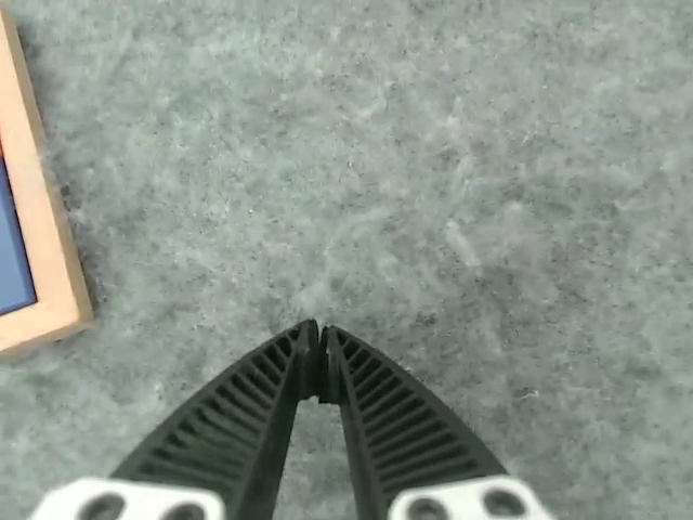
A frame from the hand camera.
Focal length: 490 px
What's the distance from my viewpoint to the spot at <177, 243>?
Estimated at 15.7 cm.
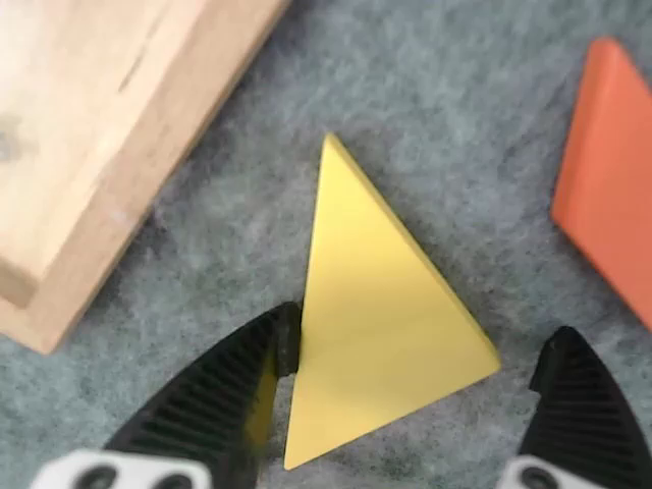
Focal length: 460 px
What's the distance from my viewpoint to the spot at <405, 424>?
Estimated at 14.1 cm.
